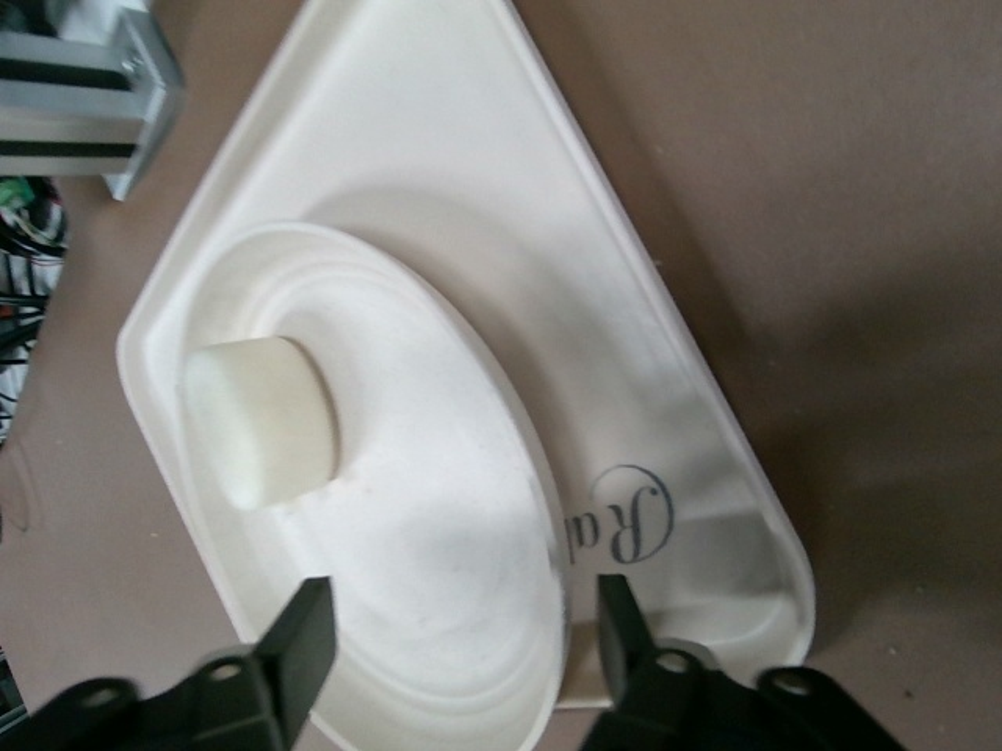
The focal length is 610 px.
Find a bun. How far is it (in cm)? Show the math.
Location: (257, 424)
Opposite edges: (227, 343), (300, 497)
Size in the image = sqrt((300 - 227)^2 + (497 - 343)^2) = 170 px
Real size: about 6.4 cm
Depth = focal length * real size / size in the image = 610 * 6.4 / 170 = 23.0 cm
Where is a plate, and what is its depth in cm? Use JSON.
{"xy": [439, 517], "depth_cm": 21.7}
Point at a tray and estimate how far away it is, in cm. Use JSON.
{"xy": [470, 204], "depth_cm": 17.9}
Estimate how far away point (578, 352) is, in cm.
17.0
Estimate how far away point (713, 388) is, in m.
0.15
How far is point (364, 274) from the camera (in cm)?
20.6
